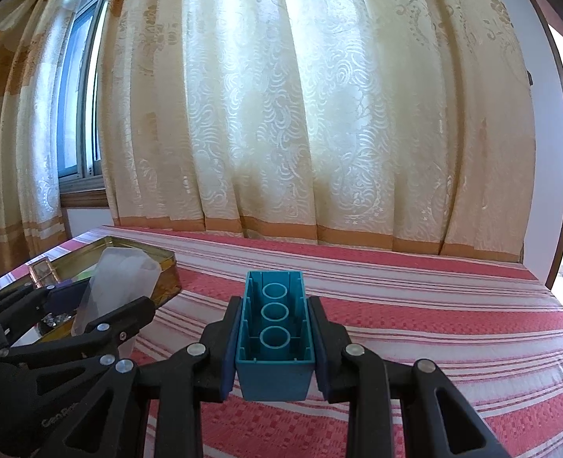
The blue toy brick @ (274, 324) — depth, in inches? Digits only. 4.1
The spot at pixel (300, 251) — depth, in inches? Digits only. 17.5
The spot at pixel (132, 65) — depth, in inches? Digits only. 16.0
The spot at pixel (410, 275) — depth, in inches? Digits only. 13.8
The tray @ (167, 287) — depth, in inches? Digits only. 11.0
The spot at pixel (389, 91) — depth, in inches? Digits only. 13.8
